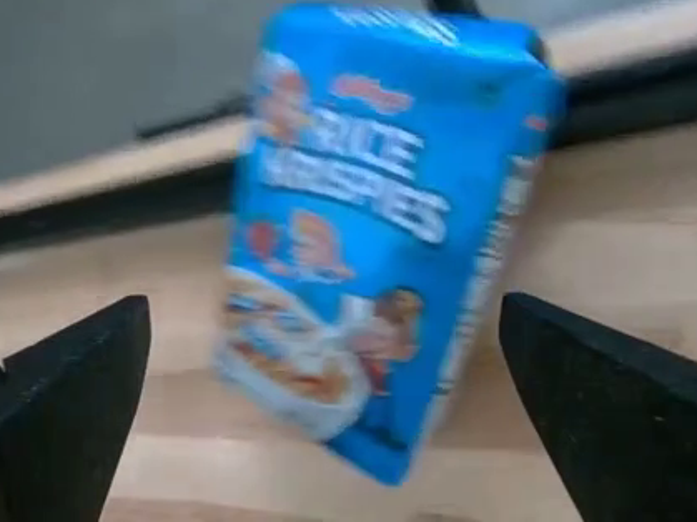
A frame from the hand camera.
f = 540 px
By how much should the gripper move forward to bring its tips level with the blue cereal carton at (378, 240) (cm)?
Roughly 4.2 cm ahead of the tips.
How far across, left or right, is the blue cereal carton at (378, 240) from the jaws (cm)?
Best guess: 1.6 cm to the right.
